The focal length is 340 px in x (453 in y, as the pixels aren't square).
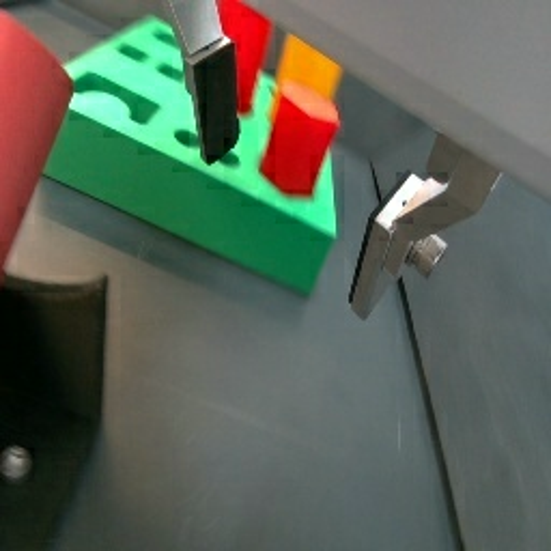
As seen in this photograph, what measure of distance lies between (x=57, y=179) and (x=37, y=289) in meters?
0.160

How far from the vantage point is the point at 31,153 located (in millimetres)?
118

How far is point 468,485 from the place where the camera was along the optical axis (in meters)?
0.206

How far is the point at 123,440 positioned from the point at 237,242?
13.6cm

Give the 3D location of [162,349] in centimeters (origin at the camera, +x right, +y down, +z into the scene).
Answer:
(-6.5, 3.4, 20.6)

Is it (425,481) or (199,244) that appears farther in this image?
(199,244)

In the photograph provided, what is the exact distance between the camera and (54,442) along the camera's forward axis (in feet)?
0.493

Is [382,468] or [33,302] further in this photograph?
[382,468]

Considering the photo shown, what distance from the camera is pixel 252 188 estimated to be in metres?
0.251

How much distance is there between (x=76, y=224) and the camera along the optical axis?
0.239m

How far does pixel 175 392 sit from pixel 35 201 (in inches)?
5.98

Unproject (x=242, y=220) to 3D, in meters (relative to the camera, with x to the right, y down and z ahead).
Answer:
(-0.021, -0.031, 0.256)

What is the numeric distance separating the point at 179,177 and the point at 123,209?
0.176 ft

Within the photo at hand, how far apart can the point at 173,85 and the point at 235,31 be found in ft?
0.231

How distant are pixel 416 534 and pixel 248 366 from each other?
0.124 m

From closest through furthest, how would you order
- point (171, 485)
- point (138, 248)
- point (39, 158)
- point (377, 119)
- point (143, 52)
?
point (39, 158)
point (171, 485)
point (138, 248)
point (143, 52)
point (377, 119)

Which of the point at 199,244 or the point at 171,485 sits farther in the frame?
the point at 199,244

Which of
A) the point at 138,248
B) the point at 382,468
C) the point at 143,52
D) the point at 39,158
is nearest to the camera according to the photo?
the point at 39,158

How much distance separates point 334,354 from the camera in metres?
0.255

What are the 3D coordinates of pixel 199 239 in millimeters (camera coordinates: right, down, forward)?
(-56, -21, 268)

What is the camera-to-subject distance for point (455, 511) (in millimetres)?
204

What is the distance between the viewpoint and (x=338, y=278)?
314 mm

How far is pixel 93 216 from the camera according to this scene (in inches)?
9.84
